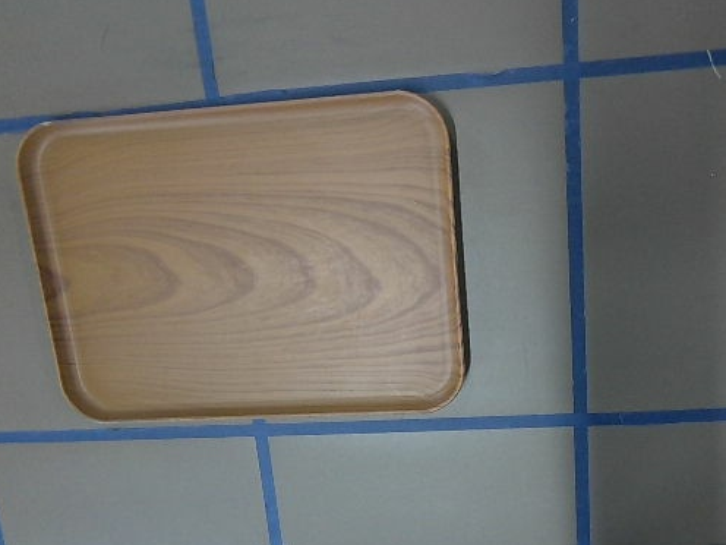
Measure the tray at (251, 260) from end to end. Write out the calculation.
True span ≈ 30.6 cm
Endpoints: (42, 275), (455, 248)
Span in pixels = √((455 - 42)² + (275 - 248)²) = 414 px
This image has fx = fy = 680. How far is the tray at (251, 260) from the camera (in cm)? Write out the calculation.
Distance = focal length · true span / span in pixels = 680 · 30.6 / 414 = 50.3 cm
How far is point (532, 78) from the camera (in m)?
0.436
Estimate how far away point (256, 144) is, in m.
0.463
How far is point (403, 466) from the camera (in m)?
0.511
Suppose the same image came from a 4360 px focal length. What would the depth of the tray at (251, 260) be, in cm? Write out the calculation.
Distance = focal length · true span / span in pixels = 4360 · 30.6 / 414 = 322.3 cm
